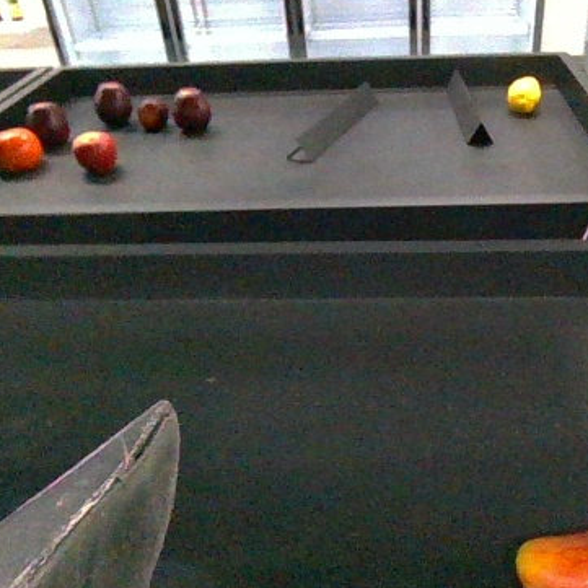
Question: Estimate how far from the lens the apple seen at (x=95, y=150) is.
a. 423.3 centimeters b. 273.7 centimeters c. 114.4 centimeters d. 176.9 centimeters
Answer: c.

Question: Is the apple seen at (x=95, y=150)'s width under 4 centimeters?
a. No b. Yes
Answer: a.

